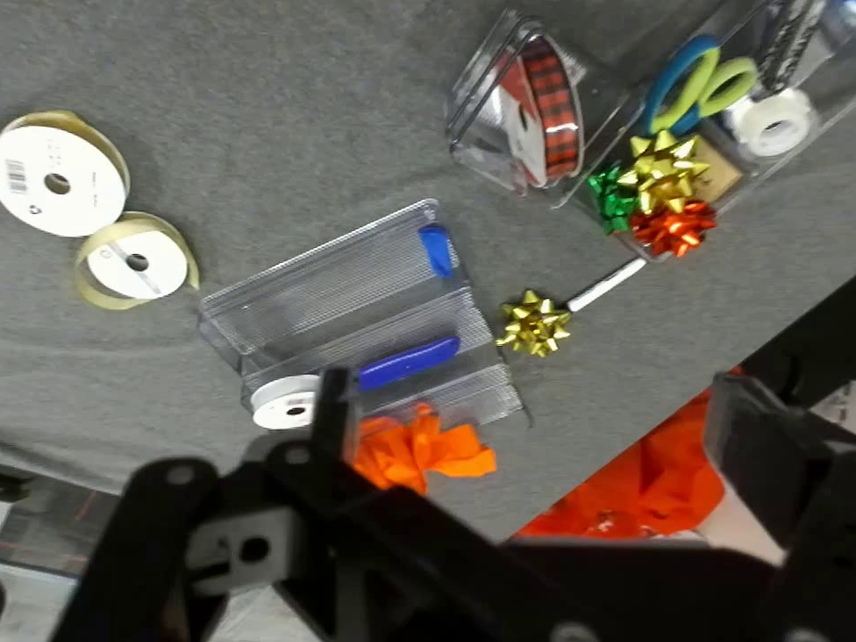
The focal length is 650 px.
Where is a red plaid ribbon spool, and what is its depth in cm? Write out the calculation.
Position in the image: (554, 94)
Edge pixels: (539, 38), (569, 175)
Apparent size = sqrt((569 - 539)**2 + (175 - 38)**2) = 140 px
True size ~ 8.9 cm
Distance from the camera = focal length * true size / apparent size = 650 * 8.9 / 140 = 41.3 cm
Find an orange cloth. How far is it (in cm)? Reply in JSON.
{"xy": [403, 451], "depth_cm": 64.7}
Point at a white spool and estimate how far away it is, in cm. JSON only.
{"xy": [771, 121], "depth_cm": 50.7}
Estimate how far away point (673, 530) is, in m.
2.180
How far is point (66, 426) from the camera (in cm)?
73.5
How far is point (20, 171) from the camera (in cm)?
51.0
